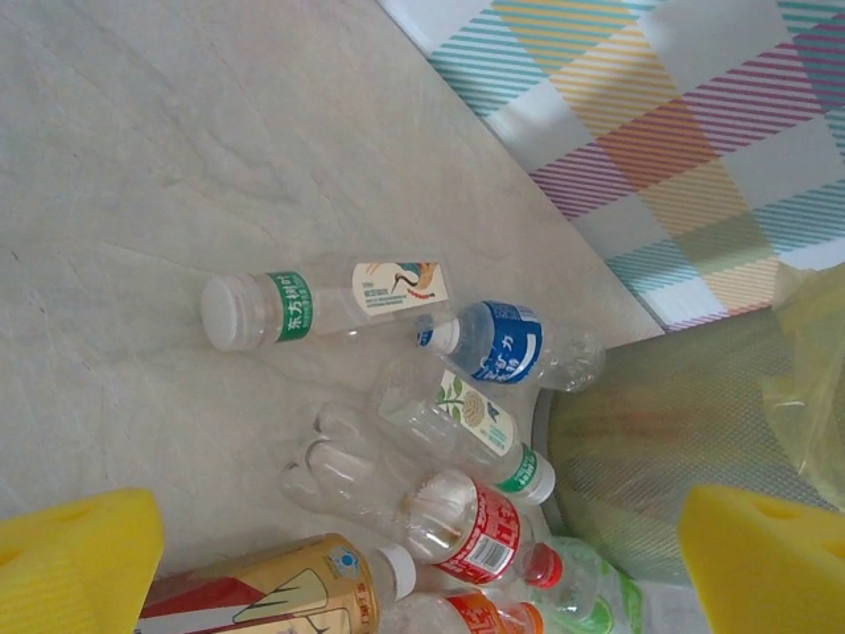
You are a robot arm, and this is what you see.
Setting something down next to the white-capped bottle at (x=330, y=296) but not between the blue-labelled bottle at (x=497, y=342) and the white-capped bottle at (x=330, y=296), which side of the white-capped bottle at (x=330, y=296) should it go, right or left?
Answer:
Left.
Suppose the white-capped bottle at (x=330, y=296) was accidentally set down in the blue-labelled bottle at (x=497, y=342)'s spot. To return it, should it go right or left in this view?
Answer:
Left.
